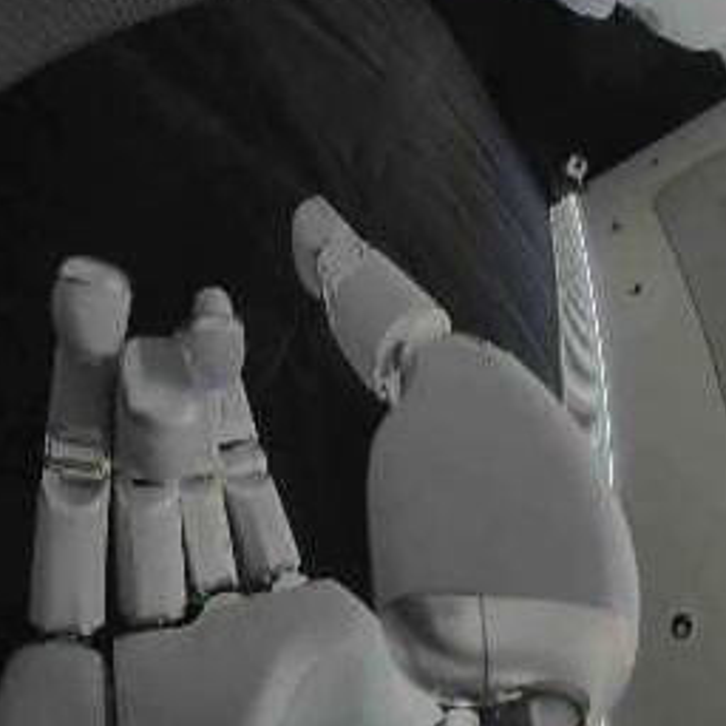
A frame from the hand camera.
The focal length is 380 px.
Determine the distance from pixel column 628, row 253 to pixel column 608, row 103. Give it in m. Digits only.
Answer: 0.94
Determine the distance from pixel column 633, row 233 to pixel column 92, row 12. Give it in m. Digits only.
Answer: 2.71
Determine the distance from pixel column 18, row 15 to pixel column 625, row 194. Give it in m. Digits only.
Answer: 3.02
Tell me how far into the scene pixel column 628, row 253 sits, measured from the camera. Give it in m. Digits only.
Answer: 2.04
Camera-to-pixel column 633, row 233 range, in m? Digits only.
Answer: 2.06
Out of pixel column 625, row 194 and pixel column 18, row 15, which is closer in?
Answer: pixel column 18, row 15
